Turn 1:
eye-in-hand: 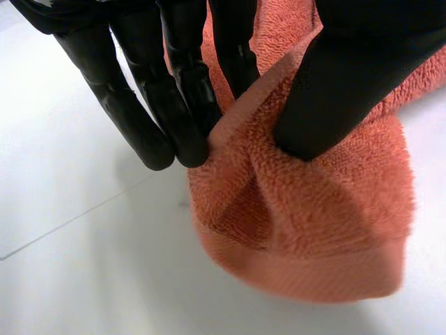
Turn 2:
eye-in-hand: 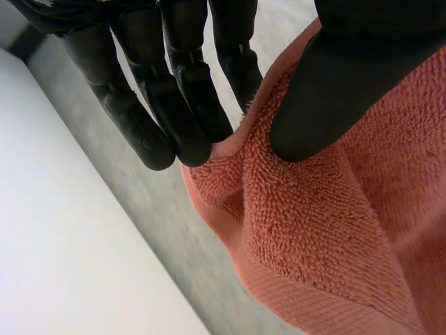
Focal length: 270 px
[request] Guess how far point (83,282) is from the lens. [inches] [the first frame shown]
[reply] Depth: 5.7 inches.
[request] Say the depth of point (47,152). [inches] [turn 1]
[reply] Looks like 8.0 inches.
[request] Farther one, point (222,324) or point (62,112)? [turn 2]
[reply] Point (62,112) is deeper.
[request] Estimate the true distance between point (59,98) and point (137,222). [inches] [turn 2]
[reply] Roughly 21.8 inches in a straight line.
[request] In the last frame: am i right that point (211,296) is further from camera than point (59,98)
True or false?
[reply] False
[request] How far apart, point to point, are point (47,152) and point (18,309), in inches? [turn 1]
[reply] The distance is about 4.2 inches.
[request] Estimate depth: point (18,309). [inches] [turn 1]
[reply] Roughly 5.7 inches from the viewpoint.
